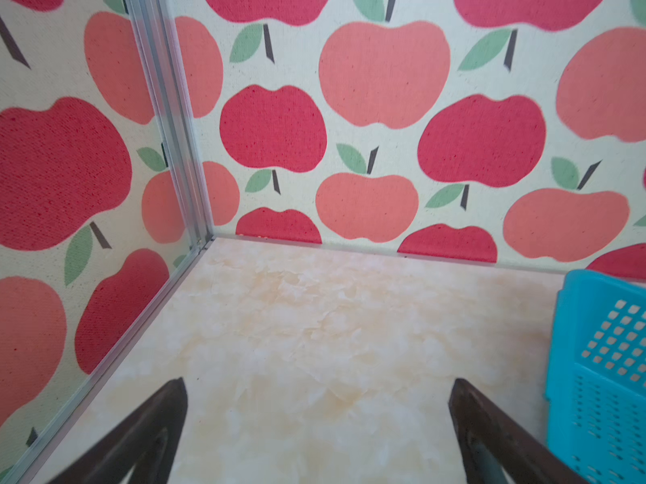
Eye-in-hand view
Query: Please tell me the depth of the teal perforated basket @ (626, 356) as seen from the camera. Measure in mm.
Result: approx. 322 millimeters
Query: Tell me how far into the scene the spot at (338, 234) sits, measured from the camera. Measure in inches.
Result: approx. 21.5 inches
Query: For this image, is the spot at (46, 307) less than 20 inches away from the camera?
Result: yes
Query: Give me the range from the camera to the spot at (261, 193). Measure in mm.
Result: approx. 520 millimeters
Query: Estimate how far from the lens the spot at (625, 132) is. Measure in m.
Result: approx. 0.406 meters
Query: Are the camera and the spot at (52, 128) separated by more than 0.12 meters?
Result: yes
